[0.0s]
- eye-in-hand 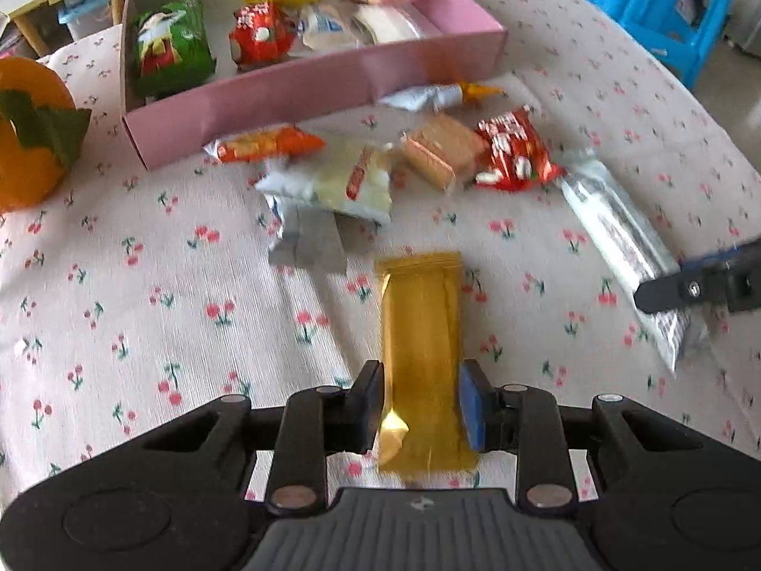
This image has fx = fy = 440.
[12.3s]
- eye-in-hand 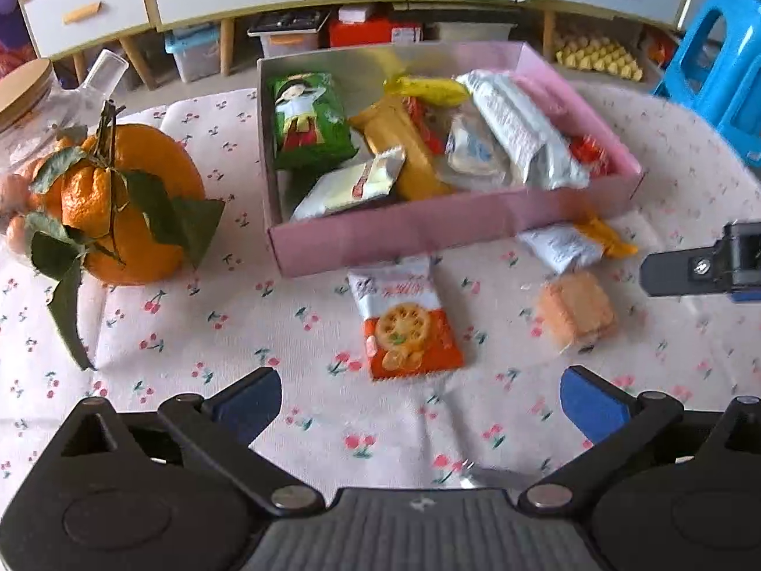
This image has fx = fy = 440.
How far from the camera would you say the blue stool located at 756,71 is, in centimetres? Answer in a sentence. I'd say 64.2 cm.
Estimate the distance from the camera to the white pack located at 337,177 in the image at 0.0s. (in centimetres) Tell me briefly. Roughly 19.6 cm from the viewpoint.
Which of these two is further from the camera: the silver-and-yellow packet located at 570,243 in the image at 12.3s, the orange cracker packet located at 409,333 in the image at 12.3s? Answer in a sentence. The silver-and-yellow packet is further away.
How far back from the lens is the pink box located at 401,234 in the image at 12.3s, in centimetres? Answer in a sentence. It's about 24.7 cm away.
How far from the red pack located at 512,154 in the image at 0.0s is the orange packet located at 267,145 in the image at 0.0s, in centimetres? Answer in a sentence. I'd say 12.7 cm.
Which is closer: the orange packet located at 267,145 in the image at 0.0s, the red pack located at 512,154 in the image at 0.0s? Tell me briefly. Looks like the orange packet.
